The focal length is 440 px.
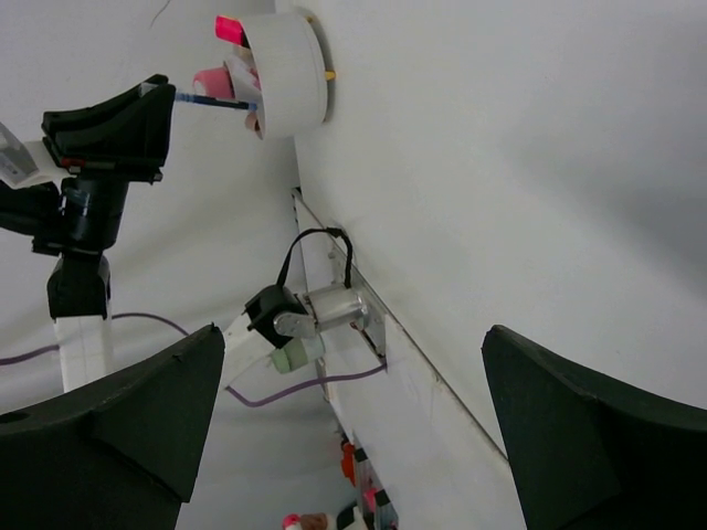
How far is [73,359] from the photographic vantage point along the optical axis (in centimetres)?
51.9

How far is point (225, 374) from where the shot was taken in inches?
24.45

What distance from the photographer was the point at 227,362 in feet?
2.015

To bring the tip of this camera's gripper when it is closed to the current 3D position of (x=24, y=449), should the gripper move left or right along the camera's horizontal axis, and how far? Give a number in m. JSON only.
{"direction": "left", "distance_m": 0.044}

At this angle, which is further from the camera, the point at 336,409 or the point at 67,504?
the point at 336,409

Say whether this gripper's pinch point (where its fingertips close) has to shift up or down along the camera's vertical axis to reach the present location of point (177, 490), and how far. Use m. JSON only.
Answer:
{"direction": "down", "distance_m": 0.034}

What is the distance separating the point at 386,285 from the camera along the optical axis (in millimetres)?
582

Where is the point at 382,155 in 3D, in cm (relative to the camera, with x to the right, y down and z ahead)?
(2.3, -12.6, 47.4)

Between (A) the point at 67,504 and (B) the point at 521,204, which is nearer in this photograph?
(A) the point at 67,504

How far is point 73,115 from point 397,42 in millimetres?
321

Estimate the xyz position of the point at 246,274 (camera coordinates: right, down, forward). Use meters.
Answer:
(-0.266, 0.009, 1.011)

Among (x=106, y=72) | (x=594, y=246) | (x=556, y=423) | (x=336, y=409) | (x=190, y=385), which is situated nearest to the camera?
(x=556, y=423)

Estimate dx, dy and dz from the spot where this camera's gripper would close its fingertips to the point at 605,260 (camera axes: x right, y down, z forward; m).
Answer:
(0.143, -0.027, 0.098)

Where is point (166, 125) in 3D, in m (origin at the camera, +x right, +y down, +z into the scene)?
(-0.206, -0.153, 0.454)

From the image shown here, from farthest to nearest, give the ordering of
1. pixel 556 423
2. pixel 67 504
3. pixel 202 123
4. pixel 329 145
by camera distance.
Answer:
pixel 202 123
pixel 329 145
pixel 556 423
pixel 67 504

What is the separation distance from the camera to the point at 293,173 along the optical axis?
925mm

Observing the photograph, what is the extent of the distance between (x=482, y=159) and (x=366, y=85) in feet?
0.657

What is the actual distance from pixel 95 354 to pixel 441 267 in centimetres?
43.0

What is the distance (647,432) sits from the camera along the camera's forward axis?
0.215 ft

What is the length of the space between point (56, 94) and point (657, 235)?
83.4cm

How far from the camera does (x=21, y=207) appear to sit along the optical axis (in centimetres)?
44.2

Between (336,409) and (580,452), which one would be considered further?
(336,409)

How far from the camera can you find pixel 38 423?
0.229 ft

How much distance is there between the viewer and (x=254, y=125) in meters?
0.581

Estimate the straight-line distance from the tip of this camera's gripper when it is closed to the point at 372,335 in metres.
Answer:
0.524

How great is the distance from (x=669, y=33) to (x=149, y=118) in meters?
0.435

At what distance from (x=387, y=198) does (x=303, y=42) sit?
20.8 centimetres
